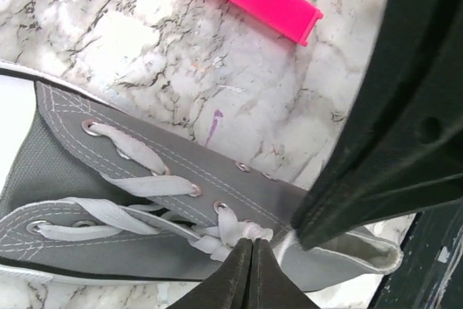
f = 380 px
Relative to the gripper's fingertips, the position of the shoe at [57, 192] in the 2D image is higher.
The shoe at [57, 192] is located 3.2 inches from the end effector's fingertips.
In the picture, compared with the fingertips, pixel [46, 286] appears lower.
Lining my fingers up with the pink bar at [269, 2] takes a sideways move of 0.3 inches right.
